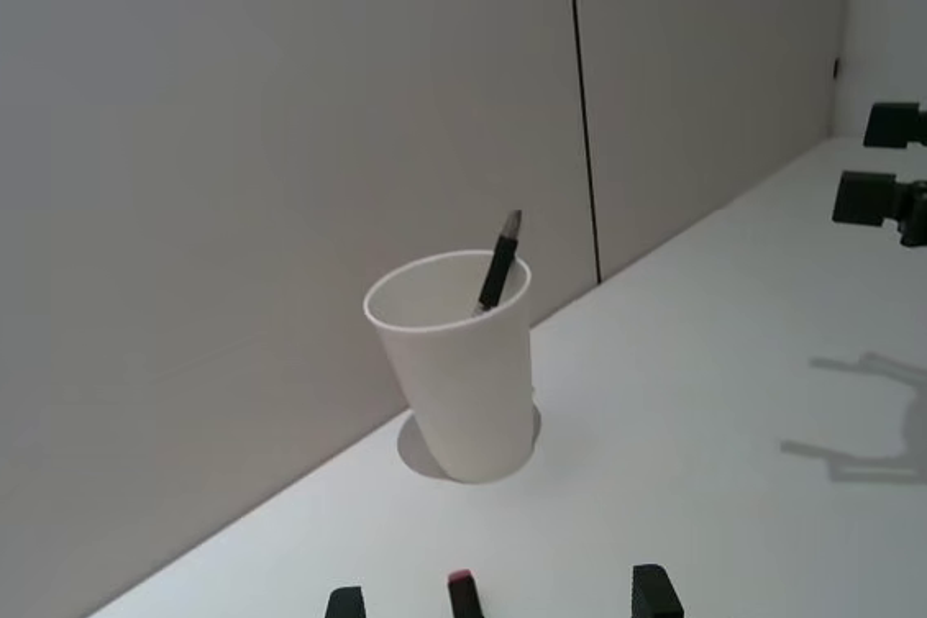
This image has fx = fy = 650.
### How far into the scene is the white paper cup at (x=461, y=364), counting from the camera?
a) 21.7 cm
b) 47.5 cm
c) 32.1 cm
c)

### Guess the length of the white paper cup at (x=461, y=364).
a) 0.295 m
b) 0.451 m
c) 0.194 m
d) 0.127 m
d)

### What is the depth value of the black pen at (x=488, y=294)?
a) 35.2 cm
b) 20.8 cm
a)

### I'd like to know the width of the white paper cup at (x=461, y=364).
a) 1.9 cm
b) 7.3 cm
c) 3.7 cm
b)

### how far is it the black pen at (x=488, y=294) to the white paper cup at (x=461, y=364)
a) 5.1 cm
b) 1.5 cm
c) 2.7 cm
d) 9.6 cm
a)

